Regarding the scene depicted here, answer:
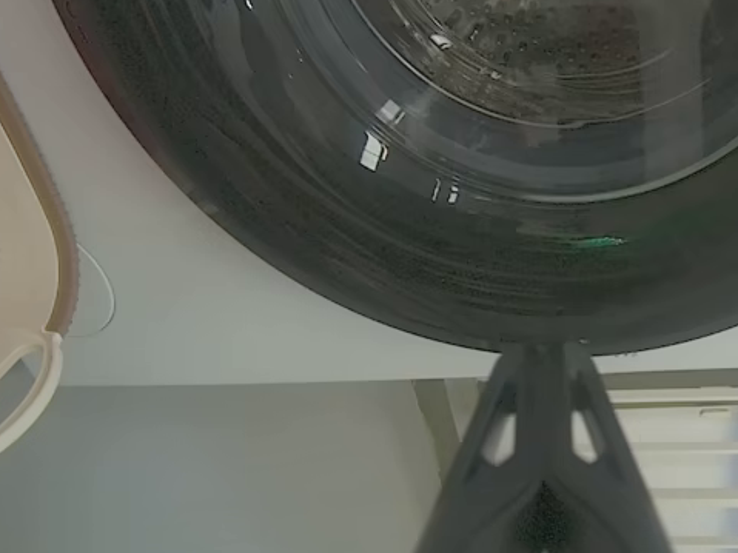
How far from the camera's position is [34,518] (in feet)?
2.286

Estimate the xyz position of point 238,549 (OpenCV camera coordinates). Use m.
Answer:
(-0.159, 0.347, 0.995)

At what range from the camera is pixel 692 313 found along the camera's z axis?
42.3 cm

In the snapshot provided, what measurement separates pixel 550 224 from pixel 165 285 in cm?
28.1

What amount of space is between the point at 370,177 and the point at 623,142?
15.3 centimetres

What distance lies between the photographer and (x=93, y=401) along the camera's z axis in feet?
2.551

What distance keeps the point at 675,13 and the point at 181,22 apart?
0.871 ft

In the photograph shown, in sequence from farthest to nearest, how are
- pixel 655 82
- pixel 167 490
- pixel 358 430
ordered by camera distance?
1. pixel 358 430
2. pixel 167 490
3. pixel 655 82

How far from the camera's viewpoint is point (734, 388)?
5.780ft

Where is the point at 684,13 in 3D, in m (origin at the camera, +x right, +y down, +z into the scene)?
(0.177, -0.150, 0.401)

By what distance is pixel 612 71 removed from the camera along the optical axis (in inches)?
16.98

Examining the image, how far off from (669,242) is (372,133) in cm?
18.9

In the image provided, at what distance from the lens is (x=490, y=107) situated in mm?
464

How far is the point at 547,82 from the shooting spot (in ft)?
1.471

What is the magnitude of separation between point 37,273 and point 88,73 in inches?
5.42

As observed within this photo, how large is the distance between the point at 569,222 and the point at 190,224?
25.0 centimetres

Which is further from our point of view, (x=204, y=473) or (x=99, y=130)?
(x=204, y=473)

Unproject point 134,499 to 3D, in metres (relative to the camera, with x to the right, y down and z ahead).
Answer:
(-0.229, 0.228, 0.820)

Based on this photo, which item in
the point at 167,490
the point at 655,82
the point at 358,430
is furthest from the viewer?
the point at 358,430

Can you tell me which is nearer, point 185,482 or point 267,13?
point 267,13

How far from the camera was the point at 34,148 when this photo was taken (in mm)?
516

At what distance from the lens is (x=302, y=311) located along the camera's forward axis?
555 millimetres

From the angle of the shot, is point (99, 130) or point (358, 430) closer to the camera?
point (99, 130)
